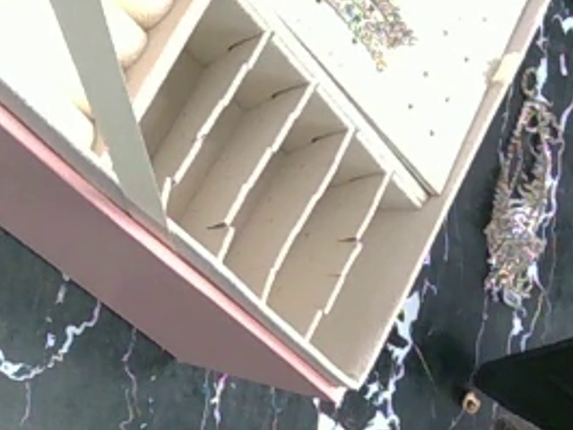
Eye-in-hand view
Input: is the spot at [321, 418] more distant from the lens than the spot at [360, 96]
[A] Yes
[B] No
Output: A
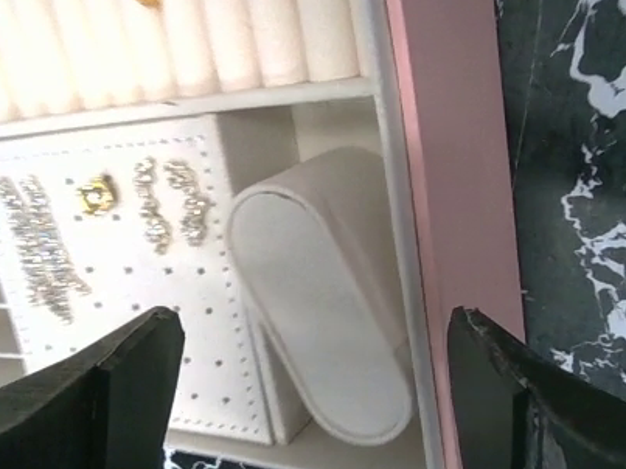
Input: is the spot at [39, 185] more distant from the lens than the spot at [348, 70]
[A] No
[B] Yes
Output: B
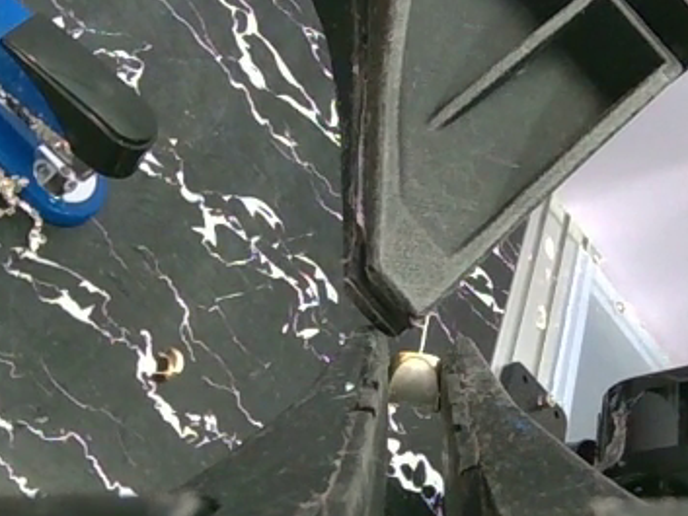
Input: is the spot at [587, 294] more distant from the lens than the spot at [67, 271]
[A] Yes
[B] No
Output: A
